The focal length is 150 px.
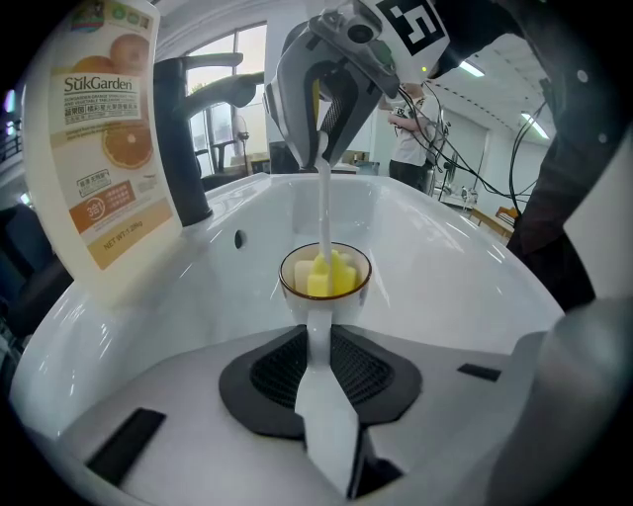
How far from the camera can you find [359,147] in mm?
2791

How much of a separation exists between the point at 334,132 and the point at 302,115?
3.5cm

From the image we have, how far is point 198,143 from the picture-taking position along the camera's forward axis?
9.341ft

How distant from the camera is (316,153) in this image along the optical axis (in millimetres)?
121

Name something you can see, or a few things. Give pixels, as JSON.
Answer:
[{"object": "orange label", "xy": [104, 148]}, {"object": "cup", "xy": [326, 278]}]

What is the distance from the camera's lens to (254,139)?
2.79 metres

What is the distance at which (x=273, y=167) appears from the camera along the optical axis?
8.424 ft

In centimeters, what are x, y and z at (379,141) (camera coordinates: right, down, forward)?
(133.8, -242.7, 266.9)

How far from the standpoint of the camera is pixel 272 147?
2.33m

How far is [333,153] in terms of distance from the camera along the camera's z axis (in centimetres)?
12.5

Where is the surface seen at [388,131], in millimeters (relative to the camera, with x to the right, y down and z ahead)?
(1523, -2628, 2524)

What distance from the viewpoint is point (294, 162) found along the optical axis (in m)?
2.46
